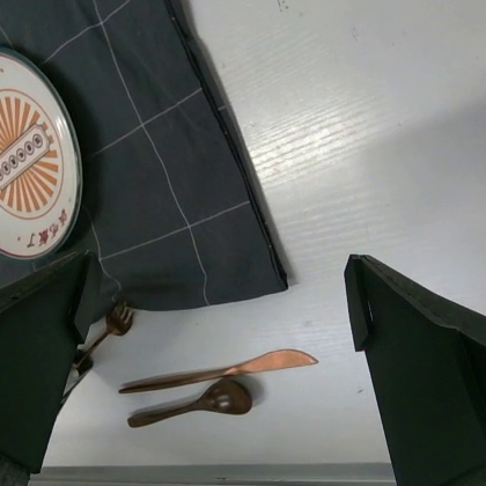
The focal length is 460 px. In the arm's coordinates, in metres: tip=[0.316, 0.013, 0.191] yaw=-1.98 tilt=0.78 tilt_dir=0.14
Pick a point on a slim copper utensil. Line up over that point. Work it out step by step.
Slim copper utensil: at (288, 358)
Where the gripper would land: (353, 182)
Error right in the image ≈ -0.044 m
Error up in the image ≈ -0.144 m
Image right, in the arm's axes = (cos(yaw), sin(yaw)) = (cos(-1.98), sin(-1.98)) = (-0.398, -0.917)
Image up, in the arm's axes = (-sin(yaw), cos(yaw)) = (0.917, -0.398)
Move = error right × image right + error up × image up = -0.044 × (-0.398, -0.917) + (-0.144) × (0.917, -0.398) = (-0.115, 0.098) m
New position = tip + move = (0.316, 0.013) + (-0.115, 0.098) = (0.201, 0.111) m
Length of the move = √((-0.115)² + 0.098²) = 0.151 m
Lined up to begin with (within 0.02 m)? 0.151 ≥ 0.02, so no
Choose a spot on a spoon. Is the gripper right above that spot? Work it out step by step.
Spoon: at (226, 398)
Where the gripper would land: (353, 182)
Error right in the image ≈ -0.091 m
Error up in the image ≈ -0.185 m
Image right, in the arm's axes = (cos(yaw), sin(yaw)) = (cos(-1.98), sin(-1.98)) = (-0.398, -0.917)
Image up, in the arm's axes = (-sin(yaw), cos(yaw)) = (0.917, -0.398)
Move = error right × image right + error up × image up = -0.091 × (-0.398, -0.917) + (-0.185) × (0.917, -0.398) = (-0.133, 0.157) m
New position = tip + move = (0.316, 0.013) + (-0.133, 0.157) = (0.183, 0.170) m
Length of the move = √((-0.133)² + 0.157²) = 0.206 m
Lined up (within 0.02 m)? 0.206 ≥ 0.02, so no
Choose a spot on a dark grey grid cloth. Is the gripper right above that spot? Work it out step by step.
Dark grey grid cloth: at (172, 222)
Where the gripper would land: (353, 182)
Error right in the image ≈ -0.143 m
Error up in the image ≈ -0.045 m
Image right, in the arm's axes = (cos(yaw), sin(yaw)) = (cos(-1.98), sin(-1.98)) = (-0.398, -0.917)
Image up, in the arm's axes = (-sin(yaw), cos(yaw)) = (0.917, -0.398)
Move = error right × image right + error up × image up = -0.143 × (-0.398, -0.917) + (-0.045) × (0.917, -0.398) = (0.016, 0.149) m
New position = tip + move = (0.316, 0.013) + (0.016, 0.149) = (0.332, 0.162) m
Length of the move = √(0.016² + 0.149²) = 0.150 m
Lined up (within 0.02 m)? 0.150 ≥ 0.02, so no
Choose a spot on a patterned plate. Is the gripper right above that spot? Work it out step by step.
Patterned plate: at (5, 138)
Where the gripper would land: (353, 182)
Error right in the image ≈ -0.330 m
Error up in the image ≈ 0.018 m
Image right, in the arm's axes = (cos(yaw), sin(yaw)) = (cos(-1.98), sin(-1.98)) = (-0.398, -0.917)
Image up, in the arm's axes = (-sin(yaw), cos(yaw)) = (0.917, -0.398)
Move = error right × image right + error up × image up = -0.330 × (-0.398, -0.917) + 0.018 × (0.917, -0.398) = (0.148, 0.295) m
New position = tip + move = (0.316, 0.013) + (0.148, 0.295) = (0.464, 0.308) m
Length of the move = √(0.148² + 0.295²) = 0.330 m
Lined up (within 0.02 m)? 0.330 ≥ 0.02, so no
